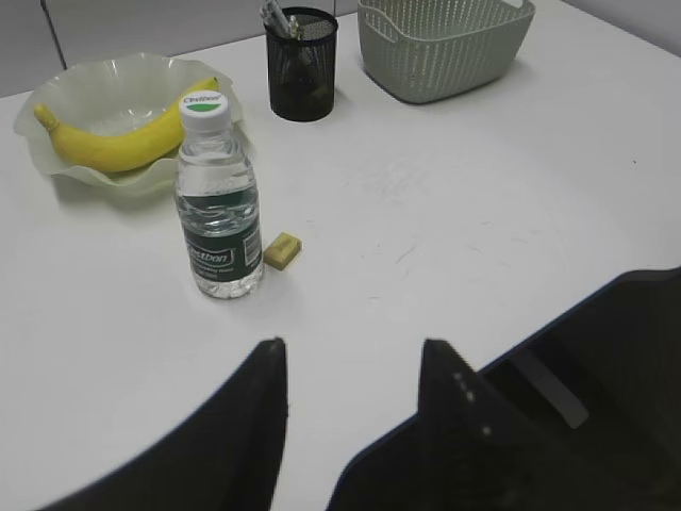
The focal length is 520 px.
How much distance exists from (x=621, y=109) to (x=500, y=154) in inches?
8.20

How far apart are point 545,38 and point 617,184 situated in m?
0.34

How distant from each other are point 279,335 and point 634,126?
1.691 feet

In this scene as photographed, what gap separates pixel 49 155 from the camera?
484 mm

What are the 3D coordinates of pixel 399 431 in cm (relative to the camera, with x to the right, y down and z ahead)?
(4.1, 13.7, 36.8)

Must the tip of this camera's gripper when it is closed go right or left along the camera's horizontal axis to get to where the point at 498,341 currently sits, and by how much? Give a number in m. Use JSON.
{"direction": "right", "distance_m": 0.123}

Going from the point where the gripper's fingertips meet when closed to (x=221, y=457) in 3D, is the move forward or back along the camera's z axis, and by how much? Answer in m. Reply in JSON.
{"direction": "back", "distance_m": 0.047}

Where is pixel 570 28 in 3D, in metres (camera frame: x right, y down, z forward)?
(0.363, -0.327, 0.834)

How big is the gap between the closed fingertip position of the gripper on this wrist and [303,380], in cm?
27.7

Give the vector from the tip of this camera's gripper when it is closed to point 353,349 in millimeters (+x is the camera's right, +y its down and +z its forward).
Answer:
(7, 53, 286)

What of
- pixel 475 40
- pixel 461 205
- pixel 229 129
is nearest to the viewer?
pixel 229 129

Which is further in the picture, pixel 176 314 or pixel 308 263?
pixel 308 263

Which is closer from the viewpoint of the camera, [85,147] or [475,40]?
[85,147]

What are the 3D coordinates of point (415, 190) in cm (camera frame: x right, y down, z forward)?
(7.7, -4.7, 54.1)

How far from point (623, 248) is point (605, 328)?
0.63 metres

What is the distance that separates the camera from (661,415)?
1042 mm

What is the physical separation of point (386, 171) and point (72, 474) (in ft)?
1.26

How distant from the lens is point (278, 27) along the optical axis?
55.7 cm

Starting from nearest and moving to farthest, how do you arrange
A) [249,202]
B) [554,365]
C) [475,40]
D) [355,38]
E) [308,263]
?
[249,202] < [308,263] < [475,40] < [355,38] < [554,365]

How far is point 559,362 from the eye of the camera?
48.02 inches

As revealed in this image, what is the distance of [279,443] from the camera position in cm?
10.9

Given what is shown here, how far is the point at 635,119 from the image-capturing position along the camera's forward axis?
65.7 centimetres

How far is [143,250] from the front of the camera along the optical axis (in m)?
0.46

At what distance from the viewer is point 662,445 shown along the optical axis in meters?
1.07

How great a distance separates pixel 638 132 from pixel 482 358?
0.40 meters

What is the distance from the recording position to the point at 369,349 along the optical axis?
0.41m

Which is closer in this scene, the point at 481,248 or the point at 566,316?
the point at 566,316
